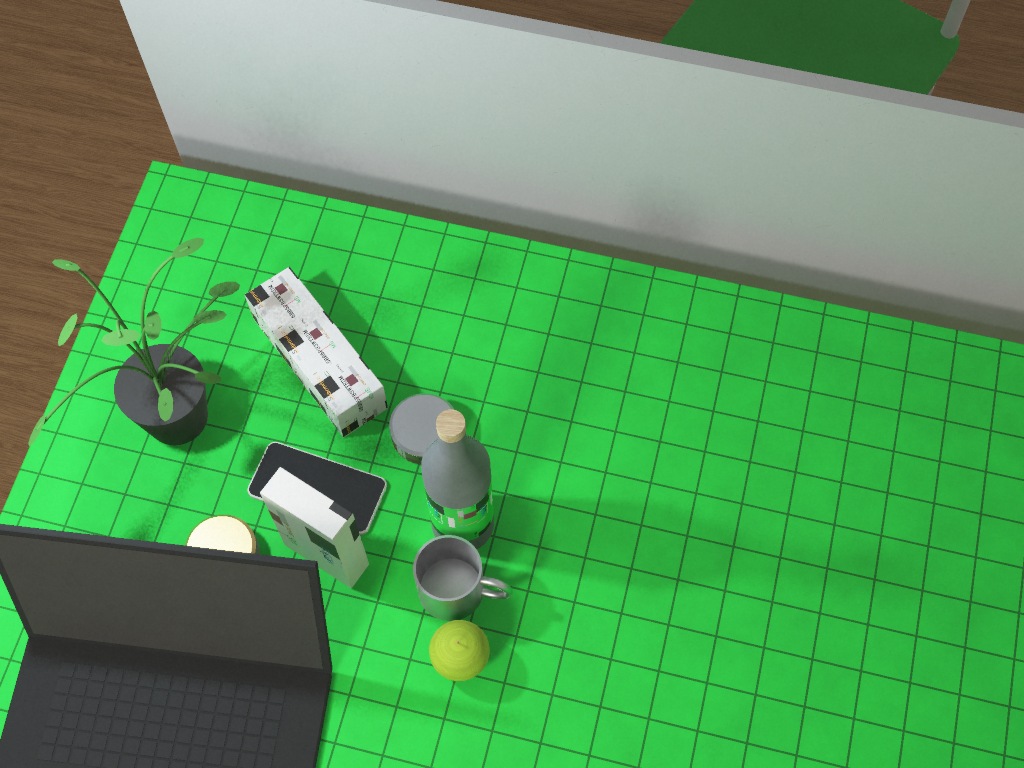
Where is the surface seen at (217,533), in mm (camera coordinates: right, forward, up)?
(-349, 1685, -177)

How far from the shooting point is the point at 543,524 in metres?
1.723

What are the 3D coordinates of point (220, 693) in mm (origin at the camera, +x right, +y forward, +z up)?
(-334, 1626, -354)

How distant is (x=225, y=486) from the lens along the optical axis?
5.735 ft

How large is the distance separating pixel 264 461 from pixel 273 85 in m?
0.496

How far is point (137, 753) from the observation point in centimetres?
159.8

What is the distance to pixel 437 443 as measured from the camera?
152.1cm

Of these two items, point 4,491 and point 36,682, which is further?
point 4,491

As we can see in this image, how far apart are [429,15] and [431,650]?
2.396 ft

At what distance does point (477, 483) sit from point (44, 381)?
149.5cm

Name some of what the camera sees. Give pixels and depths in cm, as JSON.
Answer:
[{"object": "bottle", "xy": [458, 482], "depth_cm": 152.5}, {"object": "laptop", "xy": [162, 655], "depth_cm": 164.6}]

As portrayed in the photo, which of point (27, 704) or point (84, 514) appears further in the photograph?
point (84, 514)

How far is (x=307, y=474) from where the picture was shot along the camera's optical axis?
174.5 centimetres

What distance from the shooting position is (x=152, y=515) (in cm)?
173.3

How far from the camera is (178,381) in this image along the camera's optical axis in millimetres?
1701

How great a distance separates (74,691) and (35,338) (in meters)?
1.318

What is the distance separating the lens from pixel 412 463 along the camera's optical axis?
1.759 m

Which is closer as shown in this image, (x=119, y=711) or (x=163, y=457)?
(x=119, y=711)
